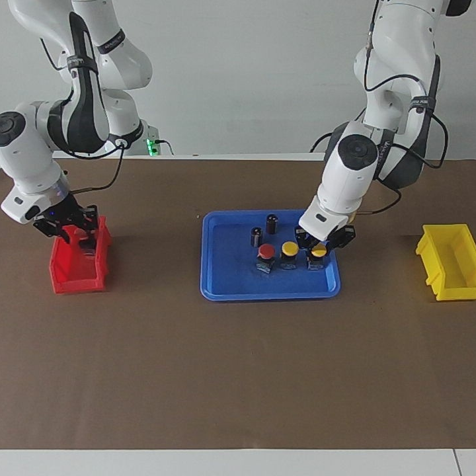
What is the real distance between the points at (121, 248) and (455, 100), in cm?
164.1
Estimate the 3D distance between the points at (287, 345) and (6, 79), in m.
1.617
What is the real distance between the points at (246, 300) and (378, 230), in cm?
41.4
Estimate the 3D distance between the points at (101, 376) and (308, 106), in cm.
145.5
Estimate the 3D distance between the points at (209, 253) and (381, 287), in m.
0.433
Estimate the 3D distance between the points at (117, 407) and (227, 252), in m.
0.431
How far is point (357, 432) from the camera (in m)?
0.800
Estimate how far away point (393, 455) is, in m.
0.776
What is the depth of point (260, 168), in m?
1.222
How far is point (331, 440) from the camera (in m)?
0.790
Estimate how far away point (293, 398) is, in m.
0.839
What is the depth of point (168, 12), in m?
1.489
